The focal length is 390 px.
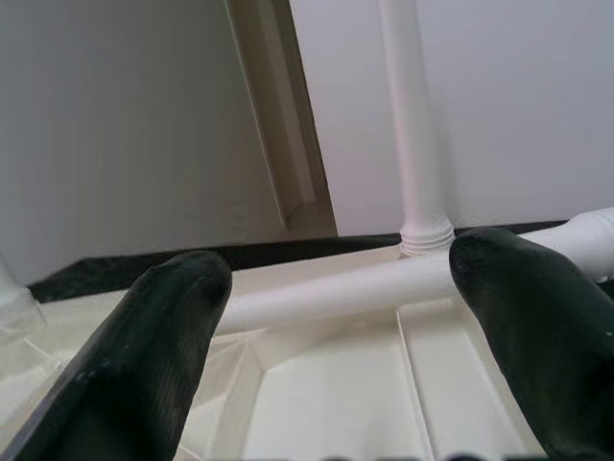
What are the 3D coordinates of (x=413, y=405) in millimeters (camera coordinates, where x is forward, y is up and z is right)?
(245, -113, 67)

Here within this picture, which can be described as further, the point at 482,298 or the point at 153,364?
the point at 482,298

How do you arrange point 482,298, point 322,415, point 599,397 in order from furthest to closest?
point 322,415 → point 482,298 → point 599,397

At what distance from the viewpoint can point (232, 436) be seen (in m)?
0.26

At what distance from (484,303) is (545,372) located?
0.069ft

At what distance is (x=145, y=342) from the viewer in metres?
0.06

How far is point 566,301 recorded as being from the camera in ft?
0.21

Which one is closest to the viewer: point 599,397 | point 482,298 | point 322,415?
point 599,397

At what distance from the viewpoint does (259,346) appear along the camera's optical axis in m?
0.33

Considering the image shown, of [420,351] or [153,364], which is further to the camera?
[420,351]

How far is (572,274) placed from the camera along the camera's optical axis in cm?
6.8

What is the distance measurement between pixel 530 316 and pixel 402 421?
0.653 feet

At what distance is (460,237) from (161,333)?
74 millimetres

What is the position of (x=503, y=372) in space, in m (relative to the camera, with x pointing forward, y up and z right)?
(0.080, -0.030, 0.040)

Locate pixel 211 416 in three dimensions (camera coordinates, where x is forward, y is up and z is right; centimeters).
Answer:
(27.6, -13.5, -6.9)

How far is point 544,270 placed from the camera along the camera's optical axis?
0.232 feet

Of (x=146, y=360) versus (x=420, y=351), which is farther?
(x=420, y=351)

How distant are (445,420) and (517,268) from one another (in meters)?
0.18

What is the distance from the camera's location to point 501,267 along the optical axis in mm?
80

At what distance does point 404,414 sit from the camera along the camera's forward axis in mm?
242

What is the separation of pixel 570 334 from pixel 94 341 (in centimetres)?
7.5

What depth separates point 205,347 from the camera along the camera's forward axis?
8.5cm

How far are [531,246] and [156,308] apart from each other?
74 millimetres
